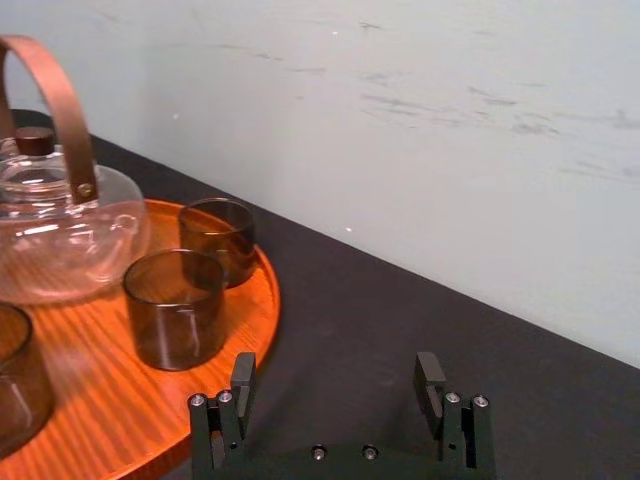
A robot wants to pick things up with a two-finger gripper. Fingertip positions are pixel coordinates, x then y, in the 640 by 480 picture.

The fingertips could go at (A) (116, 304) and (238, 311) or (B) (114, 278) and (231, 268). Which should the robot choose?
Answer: A

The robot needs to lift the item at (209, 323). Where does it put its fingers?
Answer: [[108, 315], [240, 302]]

